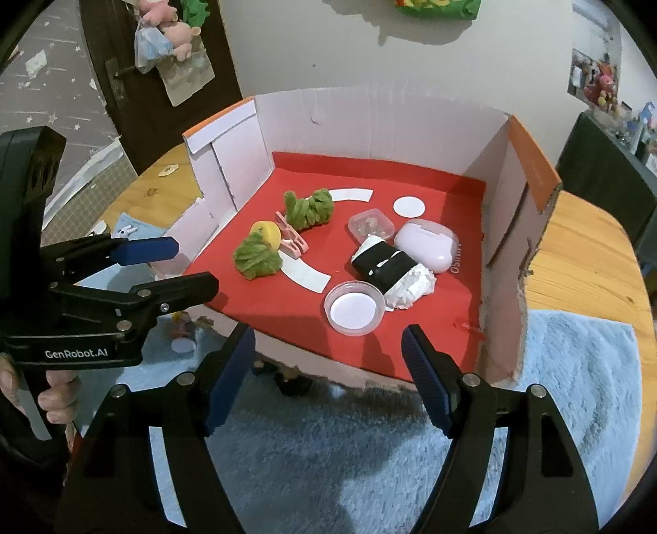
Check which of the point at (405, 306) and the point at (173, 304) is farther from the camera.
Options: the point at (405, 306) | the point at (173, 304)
the point at (405, 306)
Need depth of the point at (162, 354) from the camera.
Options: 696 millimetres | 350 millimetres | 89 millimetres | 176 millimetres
176 millimetres
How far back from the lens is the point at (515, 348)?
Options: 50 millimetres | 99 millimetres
99 millimetres
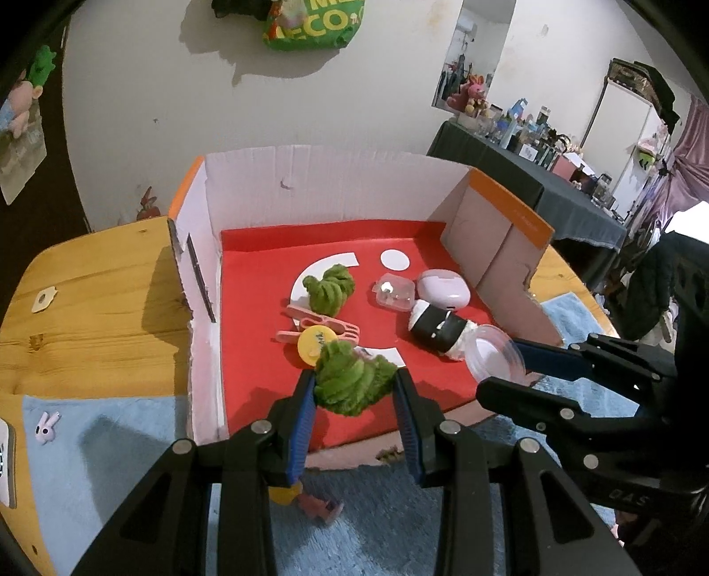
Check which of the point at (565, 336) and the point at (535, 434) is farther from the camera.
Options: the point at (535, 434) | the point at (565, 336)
the point at (565, 336)
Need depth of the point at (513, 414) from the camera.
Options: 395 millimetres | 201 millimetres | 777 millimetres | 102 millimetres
102 millimetres
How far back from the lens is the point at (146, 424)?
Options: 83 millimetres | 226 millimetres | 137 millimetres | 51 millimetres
137 millimetres
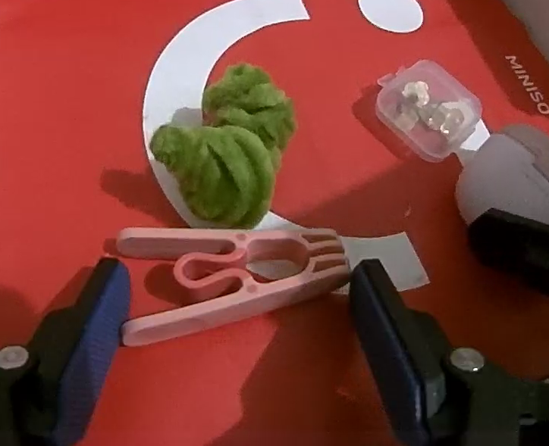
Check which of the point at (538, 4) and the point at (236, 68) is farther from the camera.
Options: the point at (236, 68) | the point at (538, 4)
the point at (538, 4)
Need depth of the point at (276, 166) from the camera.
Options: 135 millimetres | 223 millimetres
135 millimetres
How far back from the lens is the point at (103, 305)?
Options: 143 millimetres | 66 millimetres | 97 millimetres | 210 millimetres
97 millimetres
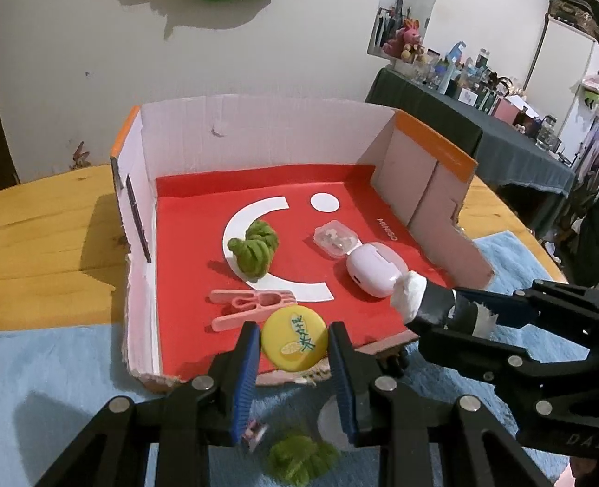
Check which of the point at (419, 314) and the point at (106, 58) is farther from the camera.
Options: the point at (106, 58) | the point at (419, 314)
the point at (106, 58)
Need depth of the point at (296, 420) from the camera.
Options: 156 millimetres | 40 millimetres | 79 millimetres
156 millimetres
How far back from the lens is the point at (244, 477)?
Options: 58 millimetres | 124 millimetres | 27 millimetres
124 millimetres
